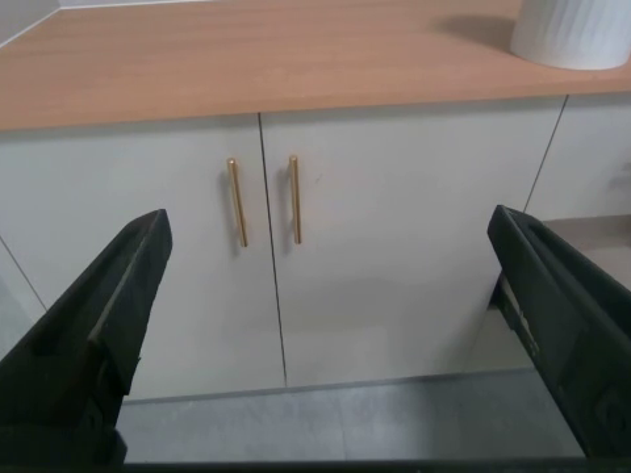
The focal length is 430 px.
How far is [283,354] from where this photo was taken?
2.876 ft

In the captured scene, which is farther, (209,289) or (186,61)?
(209,289)

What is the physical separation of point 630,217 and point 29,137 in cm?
99.7

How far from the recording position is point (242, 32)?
75.4 cm

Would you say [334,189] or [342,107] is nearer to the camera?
[342,107]

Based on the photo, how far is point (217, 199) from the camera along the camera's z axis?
0.603m

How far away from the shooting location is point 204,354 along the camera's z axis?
84.9 cm

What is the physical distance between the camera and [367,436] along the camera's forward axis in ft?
3.289

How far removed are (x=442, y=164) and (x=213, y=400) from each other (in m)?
0.798

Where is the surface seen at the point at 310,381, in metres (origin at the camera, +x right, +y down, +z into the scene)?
(-0.011, 0.322, 0.963)

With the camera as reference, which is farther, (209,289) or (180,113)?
(209,289)

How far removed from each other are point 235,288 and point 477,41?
0.544 meters

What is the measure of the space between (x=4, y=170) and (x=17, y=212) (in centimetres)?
6.8

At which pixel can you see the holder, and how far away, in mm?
(577, 32), 535 mm

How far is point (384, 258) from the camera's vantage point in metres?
0.720

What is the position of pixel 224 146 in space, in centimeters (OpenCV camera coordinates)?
(-11.6, -11.4, 55.0)

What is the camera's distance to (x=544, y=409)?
3.414ft

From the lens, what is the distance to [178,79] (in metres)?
0.565

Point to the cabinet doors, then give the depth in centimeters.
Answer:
(263, 250), 67.9 centimeters
